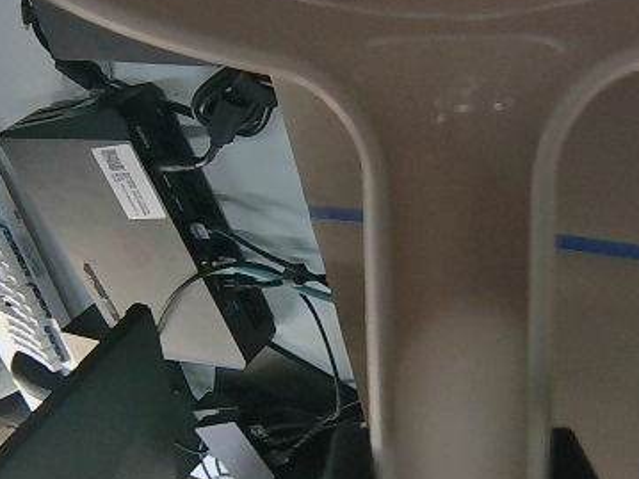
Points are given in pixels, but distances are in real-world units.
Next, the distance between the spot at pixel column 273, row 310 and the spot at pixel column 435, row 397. 73 cm
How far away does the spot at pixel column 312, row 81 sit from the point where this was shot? 15 cm
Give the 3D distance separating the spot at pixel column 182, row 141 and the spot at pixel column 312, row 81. 62 cm
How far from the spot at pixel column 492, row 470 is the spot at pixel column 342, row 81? 7 cm
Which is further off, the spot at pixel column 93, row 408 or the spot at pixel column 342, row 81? the spot at pixel column 93, row 408
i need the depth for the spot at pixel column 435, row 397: 14 cm
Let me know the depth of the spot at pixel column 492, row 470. 14 cm
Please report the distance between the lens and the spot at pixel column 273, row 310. 86 cm
